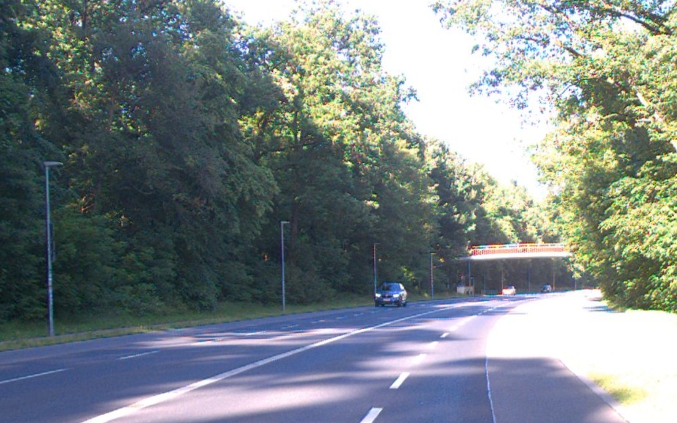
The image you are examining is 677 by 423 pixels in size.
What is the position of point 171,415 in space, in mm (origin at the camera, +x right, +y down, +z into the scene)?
(-1954, 2289, 14197)

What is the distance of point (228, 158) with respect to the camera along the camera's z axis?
208 feet

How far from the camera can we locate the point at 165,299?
59759mm

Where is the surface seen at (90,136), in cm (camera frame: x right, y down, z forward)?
(-1082, -311, 5434)

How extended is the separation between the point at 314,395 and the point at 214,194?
4563 centimetres

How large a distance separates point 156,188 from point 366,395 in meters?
41.5

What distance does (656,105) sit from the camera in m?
49.4

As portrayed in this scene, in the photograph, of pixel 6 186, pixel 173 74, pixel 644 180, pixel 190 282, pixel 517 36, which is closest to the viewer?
pixel 6 186

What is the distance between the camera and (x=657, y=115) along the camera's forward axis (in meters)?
42.6

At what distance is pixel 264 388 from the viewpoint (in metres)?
18.0

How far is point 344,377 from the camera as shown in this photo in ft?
65.1

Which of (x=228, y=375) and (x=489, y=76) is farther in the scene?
(x=489, y=76)

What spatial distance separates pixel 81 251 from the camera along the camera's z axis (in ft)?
150

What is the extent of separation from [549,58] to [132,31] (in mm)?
20476

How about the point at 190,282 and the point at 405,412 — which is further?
the point at 190,282

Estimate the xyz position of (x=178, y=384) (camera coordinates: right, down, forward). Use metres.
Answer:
(-2.44, 2.54, 18.54)

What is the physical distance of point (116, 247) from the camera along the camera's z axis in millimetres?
47561

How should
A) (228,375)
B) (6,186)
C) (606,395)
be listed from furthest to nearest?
1. (6,186)
2. (228,375)
3. (606,395)

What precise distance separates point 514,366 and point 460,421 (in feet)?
33.1

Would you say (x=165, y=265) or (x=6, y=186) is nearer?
(x=6, y=186)

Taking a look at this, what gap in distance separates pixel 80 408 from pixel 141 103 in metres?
52.4

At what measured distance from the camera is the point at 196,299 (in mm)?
63536

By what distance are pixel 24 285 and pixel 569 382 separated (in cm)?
2753
